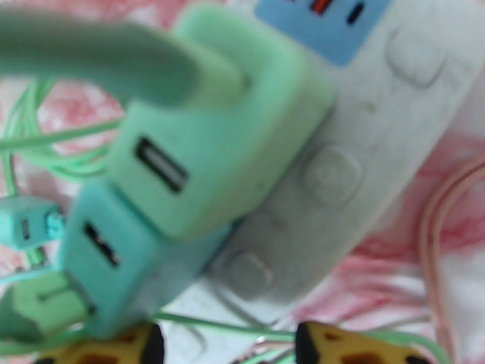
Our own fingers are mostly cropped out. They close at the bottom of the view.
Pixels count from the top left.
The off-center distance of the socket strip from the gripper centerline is 0.047 meters right.
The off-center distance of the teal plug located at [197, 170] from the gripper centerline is 0.007 meters left.
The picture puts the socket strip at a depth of 0.074 meters.
